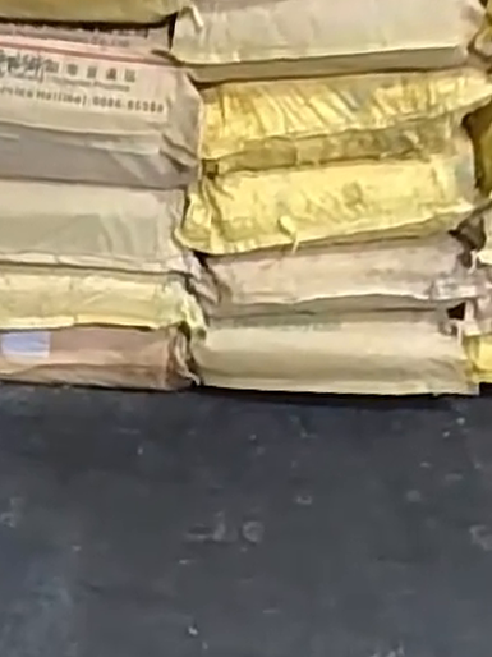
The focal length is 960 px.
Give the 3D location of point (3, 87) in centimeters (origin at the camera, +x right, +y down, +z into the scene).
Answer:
(-32.4, -32.2, 124.5)

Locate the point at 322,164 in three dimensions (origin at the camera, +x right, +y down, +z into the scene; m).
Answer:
(0.104, -0.228, 1.343)

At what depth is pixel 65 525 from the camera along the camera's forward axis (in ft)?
4.23

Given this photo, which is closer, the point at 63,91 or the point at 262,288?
the point at 63,91

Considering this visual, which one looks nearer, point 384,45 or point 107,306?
point 384,45

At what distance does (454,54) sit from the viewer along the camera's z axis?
1.24 m

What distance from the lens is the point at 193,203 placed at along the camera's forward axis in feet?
4.48

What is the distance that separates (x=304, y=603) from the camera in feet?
3.94

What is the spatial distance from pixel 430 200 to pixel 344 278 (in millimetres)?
162

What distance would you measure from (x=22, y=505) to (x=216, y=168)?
53.8 centimetres

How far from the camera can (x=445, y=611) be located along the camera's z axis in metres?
1.20

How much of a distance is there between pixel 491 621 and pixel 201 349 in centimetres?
54.3

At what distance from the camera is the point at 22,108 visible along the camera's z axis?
1257mm

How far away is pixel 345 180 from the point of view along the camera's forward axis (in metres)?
1.34

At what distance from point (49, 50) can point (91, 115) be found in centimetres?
10.3

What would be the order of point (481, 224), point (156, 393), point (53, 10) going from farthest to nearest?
point (156, 393) → point (481, 224) → point (53, 10)

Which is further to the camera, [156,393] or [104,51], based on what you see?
[156,393]

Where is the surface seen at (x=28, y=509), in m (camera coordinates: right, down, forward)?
(-0.298, 0.247, 1.314)

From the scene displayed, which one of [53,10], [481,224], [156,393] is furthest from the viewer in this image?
[156,393]

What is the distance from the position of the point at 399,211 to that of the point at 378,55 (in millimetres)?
224

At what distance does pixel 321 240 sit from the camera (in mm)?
1385

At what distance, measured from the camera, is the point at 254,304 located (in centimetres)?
143.3

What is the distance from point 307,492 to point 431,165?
1.558 feet
